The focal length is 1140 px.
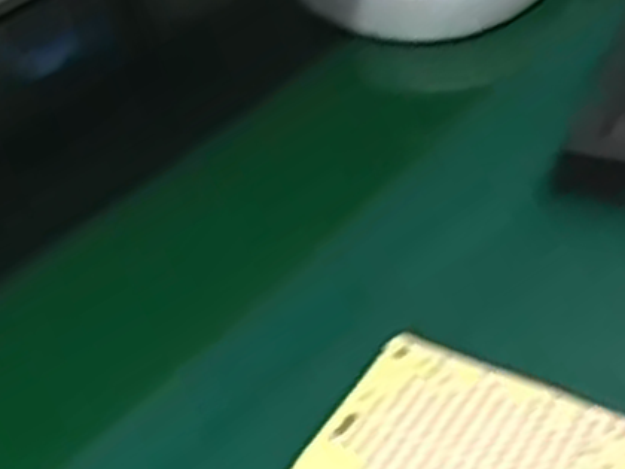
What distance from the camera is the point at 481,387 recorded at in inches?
21.37

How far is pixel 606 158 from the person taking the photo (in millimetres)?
654

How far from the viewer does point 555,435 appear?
52.4 cm

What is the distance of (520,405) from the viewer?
53.6cm

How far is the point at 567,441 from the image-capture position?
52.0 cm

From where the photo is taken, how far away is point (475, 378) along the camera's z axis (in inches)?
21.52

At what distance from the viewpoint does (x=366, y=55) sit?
865 mm

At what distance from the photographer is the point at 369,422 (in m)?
0.533
